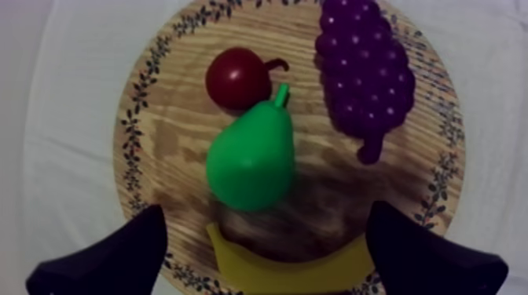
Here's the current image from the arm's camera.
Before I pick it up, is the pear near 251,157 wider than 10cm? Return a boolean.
false
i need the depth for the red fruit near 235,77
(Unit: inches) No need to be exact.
Roughly 9in from the viewpoint.
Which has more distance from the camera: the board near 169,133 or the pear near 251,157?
the board
